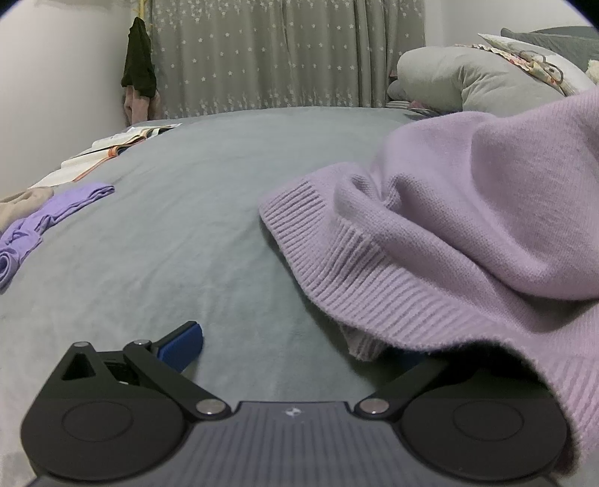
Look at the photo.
[request] camera to pixel (419, 336) distance pls
(in centimetres) Use a full sentence.
[reply] Seen from the camera, pixel (419, 336) lies at a depth of 9.2 cm.
[request] Taking depth into account, what's the distance between pixel (274, 177) and pixel (464, 318) in centimetres? Use a full sentence.
[reply] The Euclidean distance from pixel (274, 177) to pixel (464, 318) measures 29.8 cm.
[request] how far is it pixel (225, 333) to pixel (355, 297)
(in centimetres) Use a full sentence.
[reply] In the real scene, pixel (225, 333) and pixel (355, 297) are separated by 7.2 cm, point to point.
[request] Depth reading at pixel (355, 297) in centimetres? Use a full sentence.
[reply] Pixel (355, 297) appears at a camera distance of 12.3 cm.
[request] Could you work out the distance between pixel (419, 336) and pixel (434, 408) in centimetres? Use a full sentence.
[reply] Going straight from pixel (419, 336) to pixel (434, 408) covers 4.1 cm.
[request] What's nearer the camera in this picture, pixel (464, 318) or pixel (291, 306)? Use a full sentence.
[reply] In the depth comparison of pixel (464, 318) and pixel (291, 306), the closer one is pixel (464, 318).
